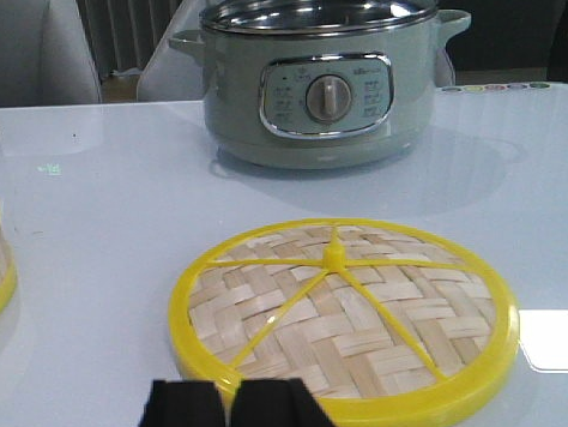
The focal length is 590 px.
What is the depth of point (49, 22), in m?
0.939
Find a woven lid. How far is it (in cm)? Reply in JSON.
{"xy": [394, 323], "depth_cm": 33.7}
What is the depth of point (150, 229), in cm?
52.5
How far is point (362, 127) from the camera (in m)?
0.541
